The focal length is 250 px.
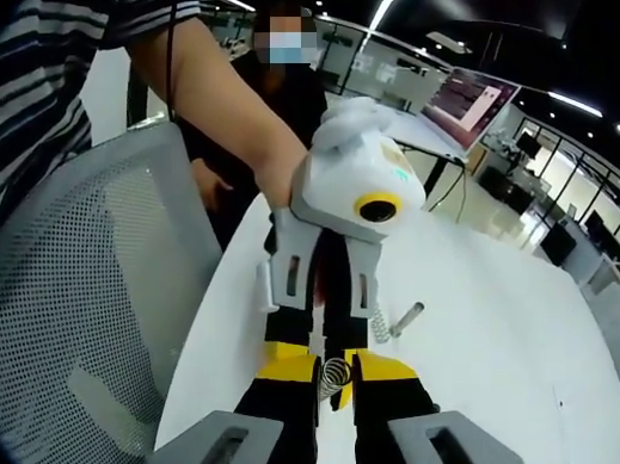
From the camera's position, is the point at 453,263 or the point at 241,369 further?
the point at 453,263

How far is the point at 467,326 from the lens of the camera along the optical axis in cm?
30.8

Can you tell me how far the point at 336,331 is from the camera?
0.525 feet

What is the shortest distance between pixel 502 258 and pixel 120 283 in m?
0.735

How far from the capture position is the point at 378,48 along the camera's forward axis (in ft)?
13.147

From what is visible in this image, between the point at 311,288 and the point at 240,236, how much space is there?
0.694 feet

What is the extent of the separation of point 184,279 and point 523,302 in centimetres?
62.6

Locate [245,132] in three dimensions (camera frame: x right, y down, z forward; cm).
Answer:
(-5.6, -8.6, 20.3)

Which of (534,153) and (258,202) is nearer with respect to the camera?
(258,202)

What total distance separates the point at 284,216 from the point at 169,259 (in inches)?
5.81

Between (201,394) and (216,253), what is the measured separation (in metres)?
0.177

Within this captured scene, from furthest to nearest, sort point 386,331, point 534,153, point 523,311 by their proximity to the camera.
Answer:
1. point 534,153
2. point 523,311
3. point 386,331

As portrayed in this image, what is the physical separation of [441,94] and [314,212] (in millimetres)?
774

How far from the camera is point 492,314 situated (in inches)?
13.42

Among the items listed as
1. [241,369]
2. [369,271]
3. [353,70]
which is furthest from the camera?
[353,70]

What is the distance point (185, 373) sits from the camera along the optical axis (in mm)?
183

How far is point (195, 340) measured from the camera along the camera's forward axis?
0.212m

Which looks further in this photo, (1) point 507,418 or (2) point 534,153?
(2) point 534,153

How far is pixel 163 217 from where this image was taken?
219 millimetres

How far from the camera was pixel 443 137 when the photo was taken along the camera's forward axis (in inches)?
22.64

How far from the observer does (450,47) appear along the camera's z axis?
353.3 centimetres

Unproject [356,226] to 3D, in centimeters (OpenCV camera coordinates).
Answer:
(3.0, -0.4, 15.9)

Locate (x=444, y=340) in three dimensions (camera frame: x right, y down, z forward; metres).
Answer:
(0.178, 0.144, 0.280)
